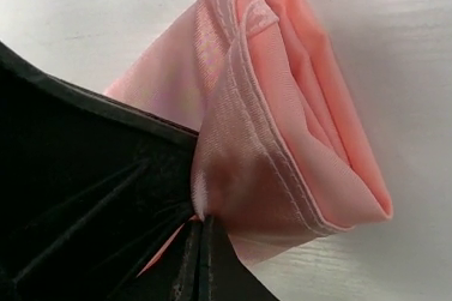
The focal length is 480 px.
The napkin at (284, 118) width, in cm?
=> About 5.3 cm.
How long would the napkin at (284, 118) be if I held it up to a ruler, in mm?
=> About 79 mm.
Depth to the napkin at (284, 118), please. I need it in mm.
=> About 127 mm.
